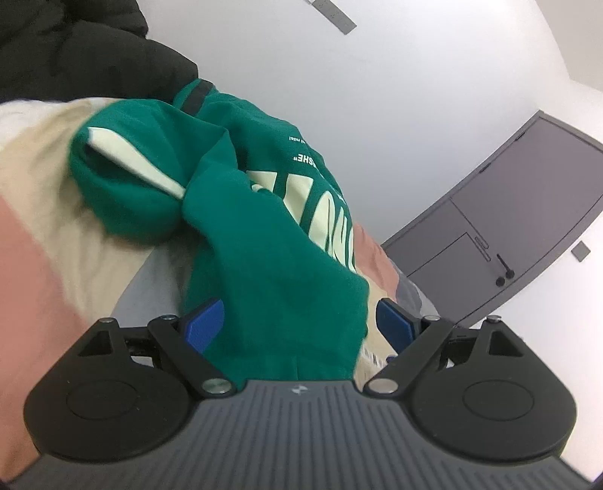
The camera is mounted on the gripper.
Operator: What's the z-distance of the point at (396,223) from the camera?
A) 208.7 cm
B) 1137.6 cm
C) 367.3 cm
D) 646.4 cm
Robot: A
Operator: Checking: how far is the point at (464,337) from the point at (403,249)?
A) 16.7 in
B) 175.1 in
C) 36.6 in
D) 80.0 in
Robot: D
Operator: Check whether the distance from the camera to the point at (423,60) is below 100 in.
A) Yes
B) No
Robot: A
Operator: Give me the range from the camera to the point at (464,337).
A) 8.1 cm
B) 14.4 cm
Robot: A
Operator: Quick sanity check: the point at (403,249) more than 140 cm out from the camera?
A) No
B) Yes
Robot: B
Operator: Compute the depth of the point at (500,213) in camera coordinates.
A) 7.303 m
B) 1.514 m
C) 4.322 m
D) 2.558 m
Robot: B
